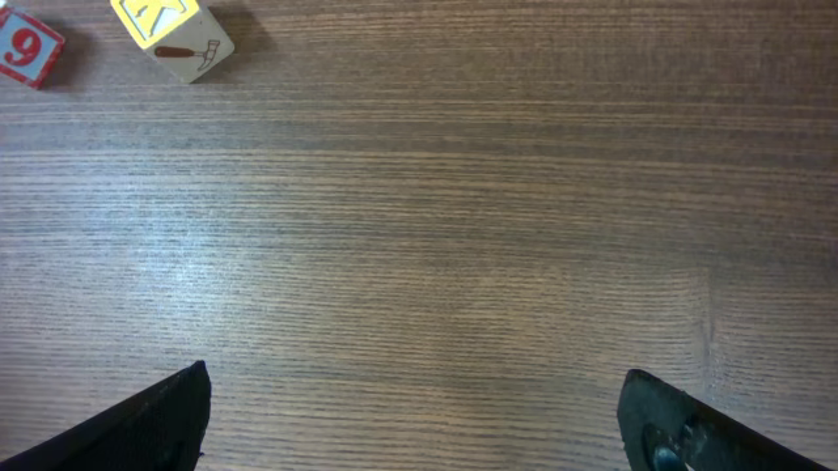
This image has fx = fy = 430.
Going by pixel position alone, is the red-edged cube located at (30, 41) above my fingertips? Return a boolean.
True
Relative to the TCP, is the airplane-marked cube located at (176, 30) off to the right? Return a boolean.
False
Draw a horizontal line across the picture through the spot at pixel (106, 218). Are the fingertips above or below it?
Below
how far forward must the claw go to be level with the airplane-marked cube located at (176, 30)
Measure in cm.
12.0 cm
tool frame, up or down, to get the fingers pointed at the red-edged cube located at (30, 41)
Up
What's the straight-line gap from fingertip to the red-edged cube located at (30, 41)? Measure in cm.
23.8 cm
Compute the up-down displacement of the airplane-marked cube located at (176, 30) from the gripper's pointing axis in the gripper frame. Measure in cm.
7.5 cm up
